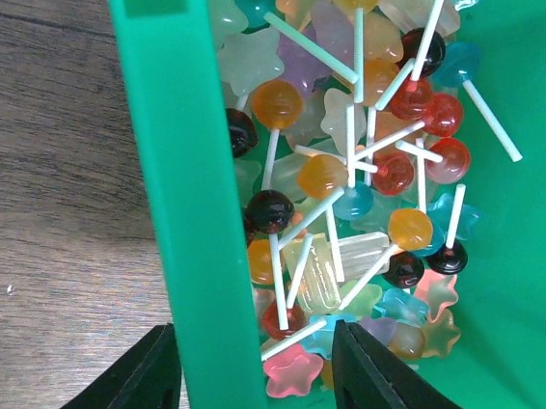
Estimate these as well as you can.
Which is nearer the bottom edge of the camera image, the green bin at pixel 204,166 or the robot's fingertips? the robot's fingertips
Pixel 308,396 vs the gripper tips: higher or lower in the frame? lower
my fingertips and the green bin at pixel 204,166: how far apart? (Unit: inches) 2.6
